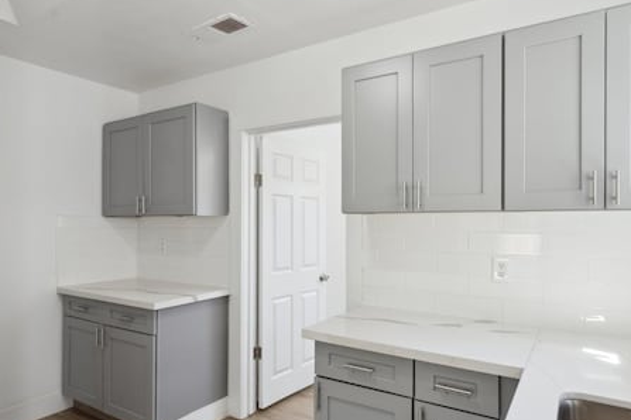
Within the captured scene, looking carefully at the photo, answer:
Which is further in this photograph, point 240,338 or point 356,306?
point 240,338

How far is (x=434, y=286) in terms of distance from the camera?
7.60 feet

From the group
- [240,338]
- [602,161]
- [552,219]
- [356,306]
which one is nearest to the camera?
[602,161]

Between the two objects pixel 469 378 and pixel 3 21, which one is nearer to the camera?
pixel 469 378

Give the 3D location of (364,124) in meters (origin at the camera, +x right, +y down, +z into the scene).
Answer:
(0.24, -0.41, 2.13)

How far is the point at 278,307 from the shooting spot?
3.32 meters

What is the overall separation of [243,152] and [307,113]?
0.61 meters

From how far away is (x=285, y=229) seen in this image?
134 inches

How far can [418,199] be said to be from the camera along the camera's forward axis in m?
1.98

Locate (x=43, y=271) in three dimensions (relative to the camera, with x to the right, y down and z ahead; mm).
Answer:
(-1969, 444, 3096)

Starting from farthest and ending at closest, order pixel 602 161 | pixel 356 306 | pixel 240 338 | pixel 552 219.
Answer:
1. pixel 240 338
2. pixel 356 306
3. pixel 552 219
4. pixel 602 161

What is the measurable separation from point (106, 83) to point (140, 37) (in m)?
1.07

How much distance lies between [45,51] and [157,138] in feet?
2.87

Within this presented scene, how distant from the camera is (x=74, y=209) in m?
3.30

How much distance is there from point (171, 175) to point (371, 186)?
160 cm

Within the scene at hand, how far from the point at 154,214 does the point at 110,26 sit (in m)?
1.27

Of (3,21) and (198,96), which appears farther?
(198,96)

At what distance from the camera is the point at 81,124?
3.37 metres

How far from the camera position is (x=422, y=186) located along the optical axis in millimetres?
1969

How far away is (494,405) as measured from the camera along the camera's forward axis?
1.58 meters

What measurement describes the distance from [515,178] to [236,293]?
2030mm

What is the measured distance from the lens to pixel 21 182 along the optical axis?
118 inches

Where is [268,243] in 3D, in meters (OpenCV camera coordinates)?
(-0.35, 0.25, 3.22)
